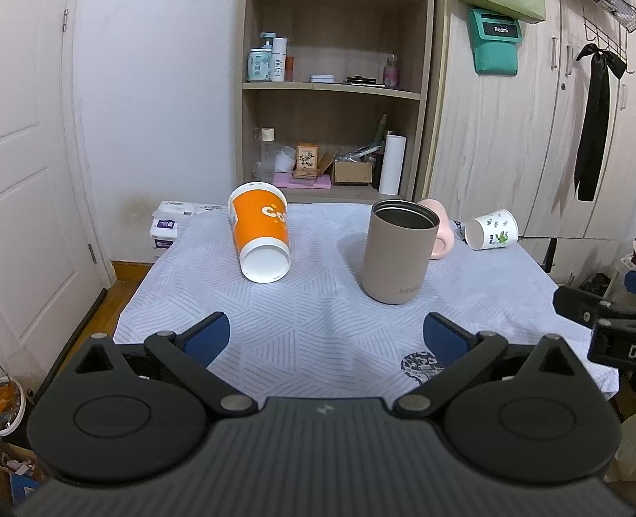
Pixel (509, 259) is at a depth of 430 millimetres.
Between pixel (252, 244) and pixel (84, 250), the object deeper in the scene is pixel (84, 250).
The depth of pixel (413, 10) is 594 millimetres.
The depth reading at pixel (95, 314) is 1173 millimetres.
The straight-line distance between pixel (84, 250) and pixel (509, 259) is 1554 millimetres.
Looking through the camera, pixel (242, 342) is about 274 millimetres away.
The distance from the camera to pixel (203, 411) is 56 millimetres.
